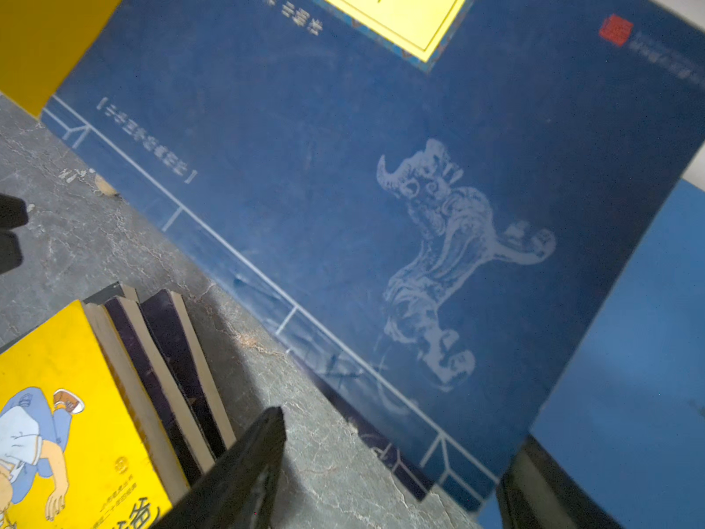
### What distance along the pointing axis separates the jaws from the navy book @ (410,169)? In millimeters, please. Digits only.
28

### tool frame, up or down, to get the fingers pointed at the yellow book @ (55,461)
down

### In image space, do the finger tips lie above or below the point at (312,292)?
Below

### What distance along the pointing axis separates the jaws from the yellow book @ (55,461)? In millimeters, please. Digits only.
52

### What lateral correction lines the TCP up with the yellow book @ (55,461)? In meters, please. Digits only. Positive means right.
-0.204

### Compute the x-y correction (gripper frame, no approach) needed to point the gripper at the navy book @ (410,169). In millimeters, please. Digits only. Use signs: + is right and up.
(9, 69)

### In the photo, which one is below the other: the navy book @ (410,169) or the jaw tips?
The jaw tips

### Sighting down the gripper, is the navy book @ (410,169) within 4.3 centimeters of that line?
No

